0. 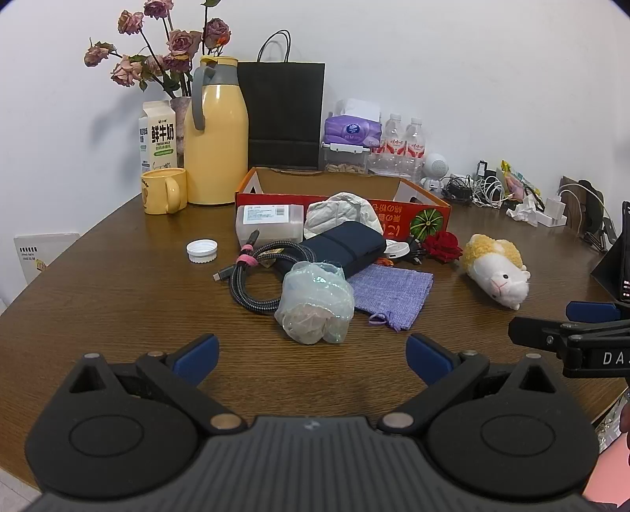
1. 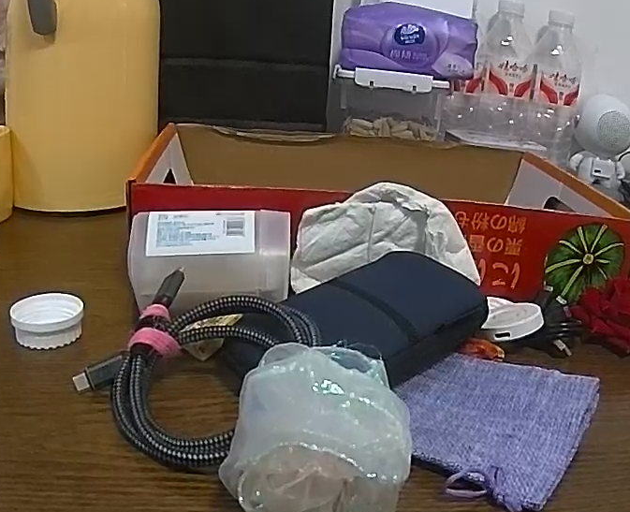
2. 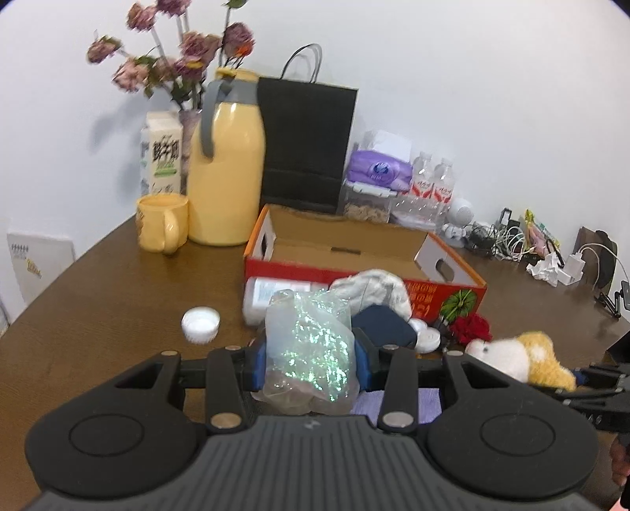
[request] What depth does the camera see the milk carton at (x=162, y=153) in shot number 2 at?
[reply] Around 49.8 cm
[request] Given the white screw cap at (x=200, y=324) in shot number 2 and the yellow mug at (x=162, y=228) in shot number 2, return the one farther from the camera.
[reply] The yellow mug
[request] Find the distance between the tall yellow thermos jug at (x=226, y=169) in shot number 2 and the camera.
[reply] Around 45.1 cm
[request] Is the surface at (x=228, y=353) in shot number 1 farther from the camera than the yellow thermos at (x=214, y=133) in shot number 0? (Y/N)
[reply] N
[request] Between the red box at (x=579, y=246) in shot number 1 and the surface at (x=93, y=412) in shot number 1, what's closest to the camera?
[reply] The surface at (x=93, y=412) in shot number 1
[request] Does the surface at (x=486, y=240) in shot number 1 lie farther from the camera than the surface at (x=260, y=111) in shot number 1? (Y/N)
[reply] N
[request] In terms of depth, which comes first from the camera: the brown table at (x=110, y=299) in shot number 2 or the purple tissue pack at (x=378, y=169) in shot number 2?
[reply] The brown table
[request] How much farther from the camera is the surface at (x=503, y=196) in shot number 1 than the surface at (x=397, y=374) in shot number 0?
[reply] 43.6 cm
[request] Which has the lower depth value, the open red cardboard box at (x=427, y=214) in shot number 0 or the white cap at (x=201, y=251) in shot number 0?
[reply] The white cap
